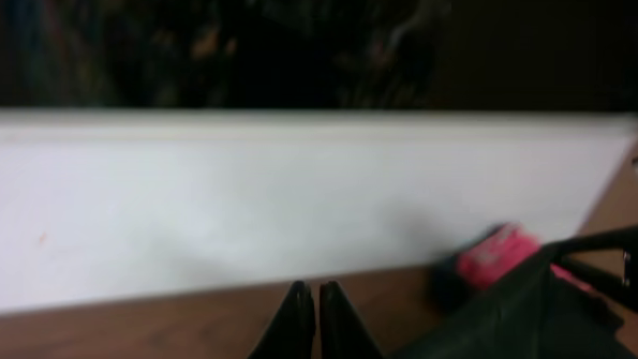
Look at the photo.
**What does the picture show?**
A blurry view of a wide white wall-like panel above a brown surface, with dark gripper tips at the bottom and a dark item with a pinkish-red object at the right.

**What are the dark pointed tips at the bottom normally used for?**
They are gripper fingers, used for grasping and holding objects.

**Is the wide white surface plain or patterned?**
mostly plain

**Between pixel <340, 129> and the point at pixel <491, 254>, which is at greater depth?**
the point at pixel <491, 254>

